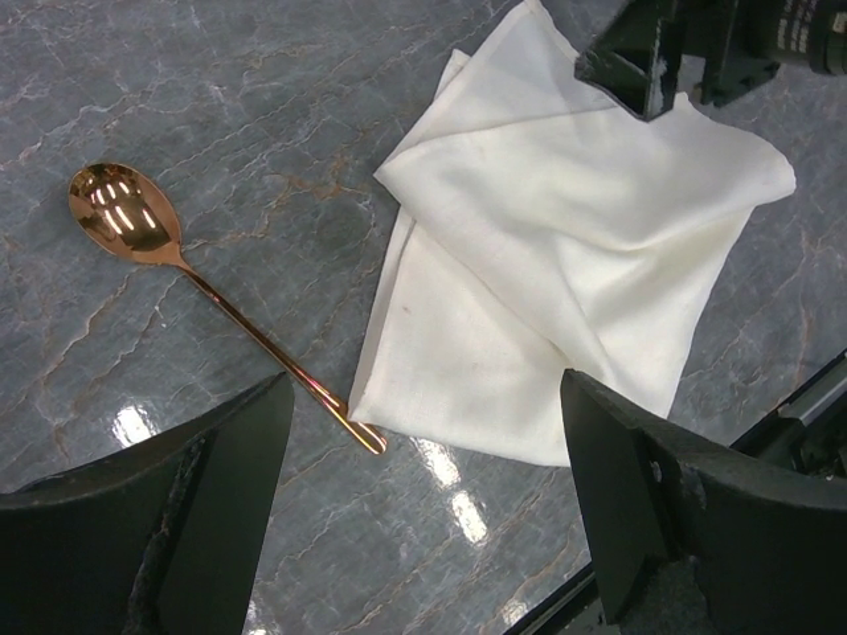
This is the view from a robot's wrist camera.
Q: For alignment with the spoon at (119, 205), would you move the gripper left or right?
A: left
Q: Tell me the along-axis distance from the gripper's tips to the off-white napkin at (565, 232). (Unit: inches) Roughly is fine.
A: approx. 8 inches
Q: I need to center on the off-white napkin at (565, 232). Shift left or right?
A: right
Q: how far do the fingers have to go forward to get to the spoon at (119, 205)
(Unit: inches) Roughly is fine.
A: approx. 4 inches
